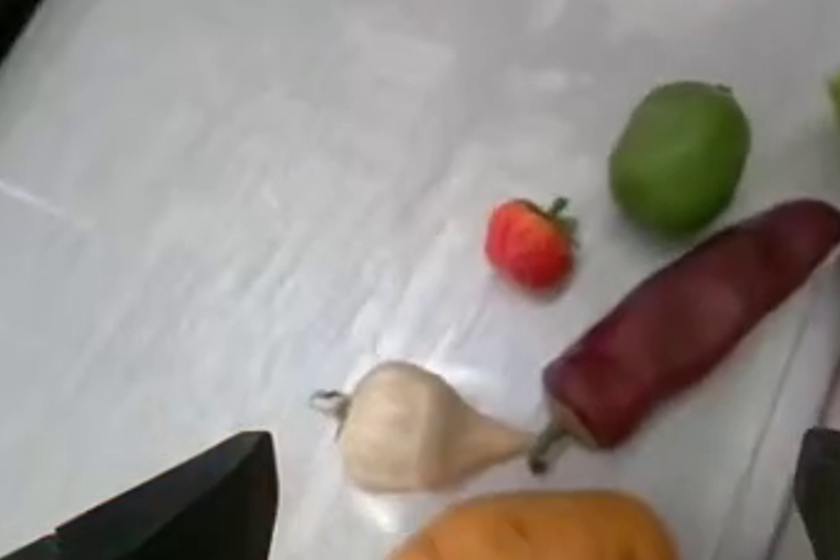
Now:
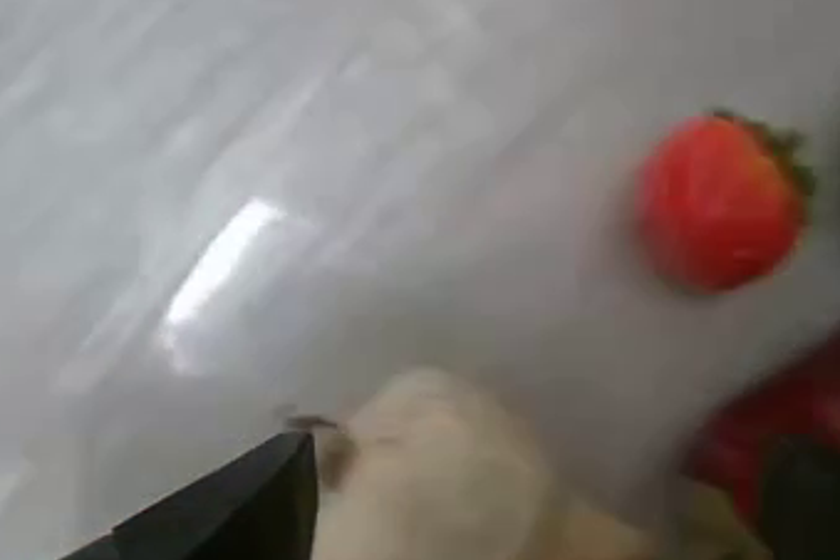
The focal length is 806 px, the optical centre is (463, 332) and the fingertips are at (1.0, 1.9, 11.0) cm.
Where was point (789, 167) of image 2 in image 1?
[555, 220]
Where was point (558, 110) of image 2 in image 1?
[447, 213]
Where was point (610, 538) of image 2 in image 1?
[498, 433]
